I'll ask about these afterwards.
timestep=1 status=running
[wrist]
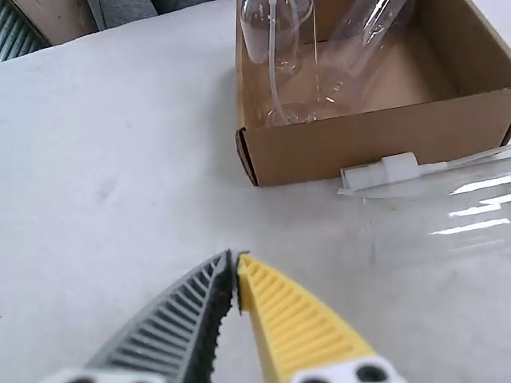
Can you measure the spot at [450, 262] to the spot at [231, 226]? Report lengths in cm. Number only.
14.4
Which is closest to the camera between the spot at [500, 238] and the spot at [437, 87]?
spot at [500, 238]
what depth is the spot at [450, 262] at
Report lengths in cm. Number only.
21.9
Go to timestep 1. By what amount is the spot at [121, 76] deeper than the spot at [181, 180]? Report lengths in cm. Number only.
11.0
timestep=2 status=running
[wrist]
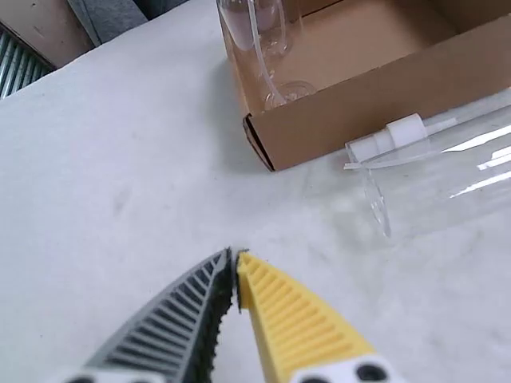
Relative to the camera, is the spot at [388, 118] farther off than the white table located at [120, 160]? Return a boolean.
False
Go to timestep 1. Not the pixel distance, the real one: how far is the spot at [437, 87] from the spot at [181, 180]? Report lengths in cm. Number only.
24.1
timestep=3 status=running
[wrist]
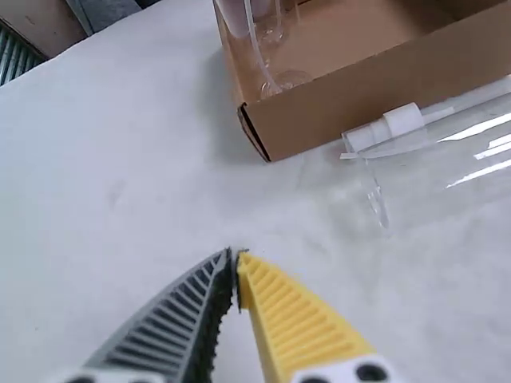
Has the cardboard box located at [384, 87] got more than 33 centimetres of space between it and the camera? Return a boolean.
False
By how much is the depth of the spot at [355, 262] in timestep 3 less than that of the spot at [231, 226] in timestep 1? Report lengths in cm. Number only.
4.8
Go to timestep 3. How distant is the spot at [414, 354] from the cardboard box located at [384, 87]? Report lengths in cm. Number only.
15.7
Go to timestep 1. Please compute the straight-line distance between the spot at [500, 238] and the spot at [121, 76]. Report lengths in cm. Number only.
39.1
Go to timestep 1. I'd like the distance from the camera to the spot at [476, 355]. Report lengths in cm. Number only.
19.0
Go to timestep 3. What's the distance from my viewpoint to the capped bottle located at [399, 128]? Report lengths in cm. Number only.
23.2
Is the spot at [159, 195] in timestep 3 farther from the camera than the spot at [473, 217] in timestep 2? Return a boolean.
True
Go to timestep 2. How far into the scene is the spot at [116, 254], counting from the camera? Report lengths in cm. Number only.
28.5
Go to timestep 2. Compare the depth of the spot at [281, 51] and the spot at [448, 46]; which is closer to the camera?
spot at [448, 46]
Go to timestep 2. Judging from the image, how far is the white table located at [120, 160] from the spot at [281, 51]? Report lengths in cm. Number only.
18.8
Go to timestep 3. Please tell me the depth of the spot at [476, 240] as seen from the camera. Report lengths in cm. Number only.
20.0
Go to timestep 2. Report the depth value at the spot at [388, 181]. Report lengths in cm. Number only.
23.7
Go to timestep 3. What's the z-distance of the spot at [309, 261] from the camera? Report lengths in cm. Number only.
22.5
